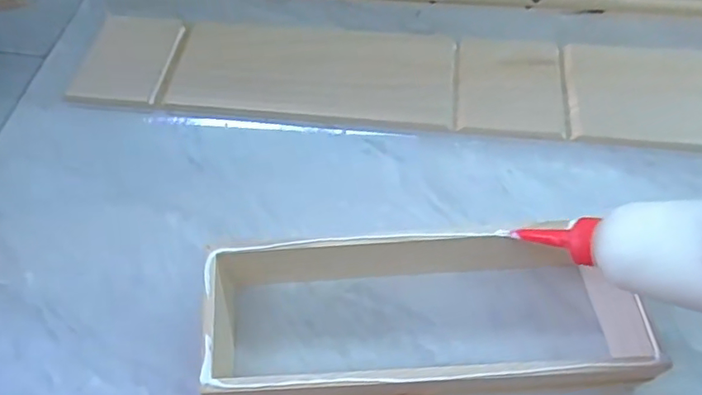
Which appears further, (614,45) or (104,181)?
(614,45)

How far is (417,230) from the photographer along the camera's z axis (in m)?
0.439

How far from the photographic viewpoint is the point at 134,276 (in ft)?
1.411

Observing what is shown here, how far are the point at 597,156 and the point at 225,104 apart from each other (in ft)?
1.122

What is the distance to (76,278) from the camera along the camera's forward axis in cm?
43.1

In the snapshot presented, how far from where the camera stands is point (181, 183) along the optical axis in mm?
471

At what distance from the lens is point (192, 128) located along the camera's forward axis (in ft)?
1.635

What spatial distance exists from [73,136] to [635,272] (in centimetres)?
47.1

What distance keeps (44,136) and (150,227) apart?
6.11 inches

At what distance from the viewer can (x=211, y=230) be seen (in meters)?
0.447

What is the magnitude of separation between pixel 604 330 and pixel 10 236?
1.570 feet

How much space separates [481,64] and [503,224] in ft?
0.566

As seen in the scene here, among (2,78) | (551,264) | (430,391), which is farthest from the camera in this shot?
(2,78)

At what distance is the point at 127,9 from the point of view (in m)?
0.585

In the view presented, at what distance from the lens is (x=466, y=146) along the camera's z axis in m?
0.473

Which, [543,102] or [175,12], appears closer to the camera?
[543,102]

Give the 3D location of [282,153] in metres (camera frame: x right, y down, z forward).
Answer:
(-0.061, -0.040, 0.482)

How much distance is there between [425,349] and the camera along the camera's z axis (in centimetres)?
38.7

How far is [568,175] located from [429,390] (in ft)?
0.739

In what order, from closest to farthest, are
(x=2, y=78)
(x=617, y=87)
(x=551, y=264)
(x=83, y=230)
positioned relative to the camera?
(x=551, y=264), (x=83, y=230), (x=617, y=87), (x=2, y=78)

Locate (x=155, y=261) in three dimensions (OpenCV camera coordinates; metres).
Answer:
(-0.158, 0.052, 0.436)

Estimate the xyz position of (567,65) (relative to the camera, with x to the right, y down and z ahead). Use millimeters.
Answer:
(207, -126, 513)

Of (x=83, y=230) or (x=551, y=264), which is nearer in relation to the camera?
(x=551, y=264)
